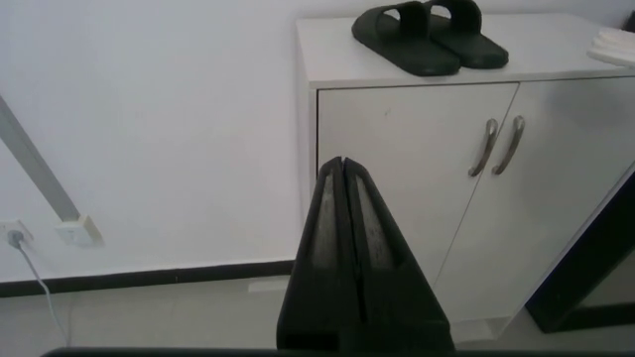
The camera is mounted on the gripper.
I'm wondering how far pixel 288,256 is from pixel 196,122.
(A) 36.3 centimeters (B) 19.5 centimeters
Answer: (A)
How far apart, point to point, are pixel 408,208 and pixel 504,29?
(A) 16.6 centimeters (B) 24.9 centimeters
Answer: (B)
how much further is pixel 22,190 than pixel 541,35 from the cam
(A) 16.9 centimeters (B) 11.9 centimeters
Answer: (A)
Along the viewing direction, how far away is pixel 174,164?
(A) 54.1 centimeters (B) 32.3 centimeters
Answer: (A)
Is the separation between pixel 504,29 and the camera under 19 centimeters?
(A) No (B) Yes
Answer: (A)
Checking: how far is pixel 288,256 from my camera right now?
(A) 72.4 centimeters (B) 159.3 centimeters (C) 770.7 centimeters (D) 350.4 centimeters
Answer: (A)
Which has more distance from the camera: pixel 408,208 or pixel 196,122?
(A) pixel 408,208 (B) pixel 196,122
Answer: (B)
